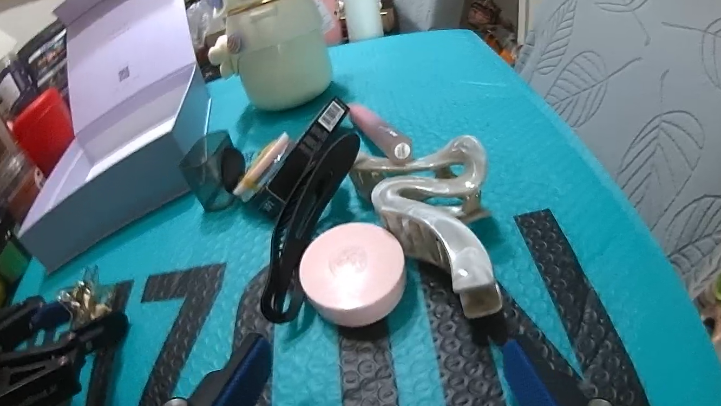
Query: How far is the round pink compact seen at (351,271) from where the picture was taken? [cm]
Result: roughly 15 centimeters
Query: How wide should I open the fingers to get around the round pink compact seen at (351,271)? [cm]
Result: roughly 5 centimeters
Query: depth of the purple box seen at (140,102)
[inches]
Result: roughly 13 inches
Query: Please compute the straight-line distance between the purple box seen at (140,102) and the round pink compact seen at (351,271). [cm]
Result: roughly 42 centimeters
